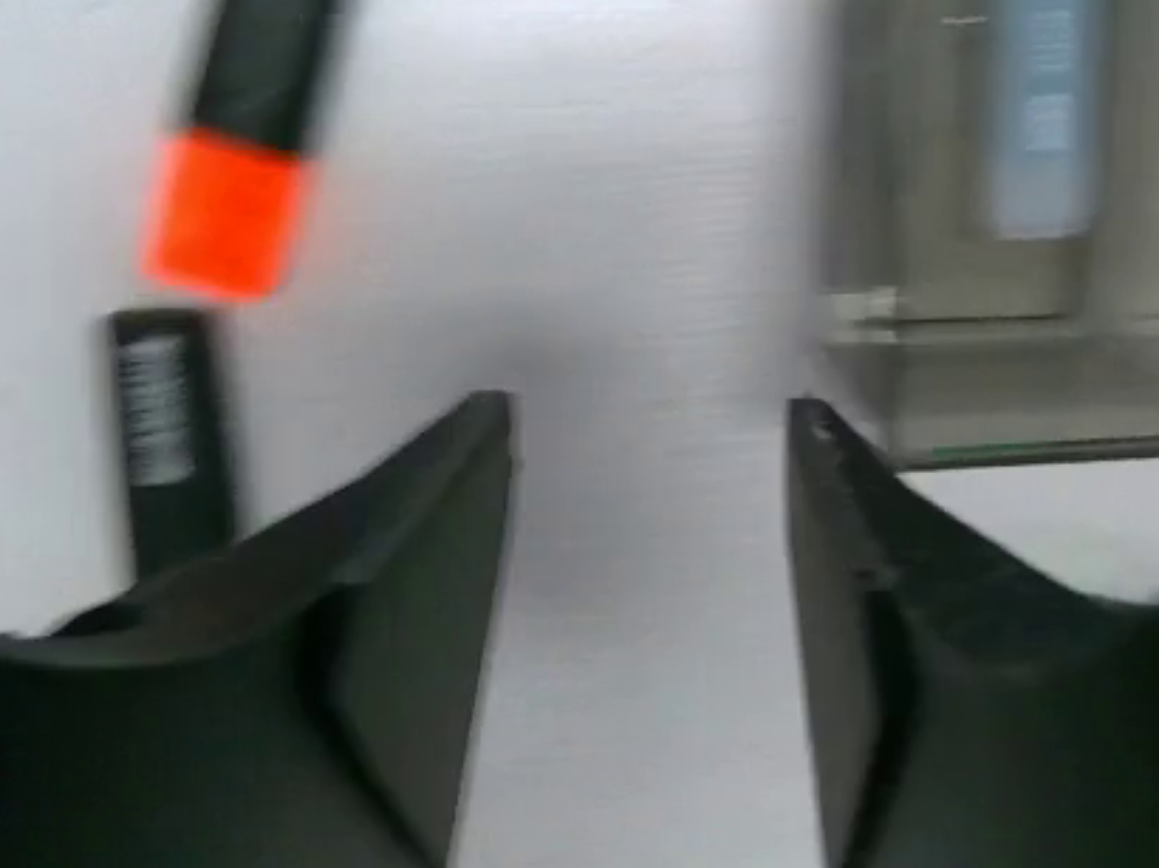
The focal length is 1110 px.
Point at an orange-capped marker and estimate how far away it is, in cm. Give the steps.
Pixel: (238, 159)
Opposite edges: (213, 29), (325, 57)
Span in the image = √((325 - 213)² + (57 - 29)²) = 115 px
Actual span ≈ 2.2 cm
Depth = focal length · actual span / span in the image = 1110 · 2.2 / 115 = 21.2 cm
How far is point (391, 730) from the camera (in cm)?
9.5
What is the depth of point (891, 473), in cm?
10.9
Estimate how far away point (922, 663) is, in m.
0.067
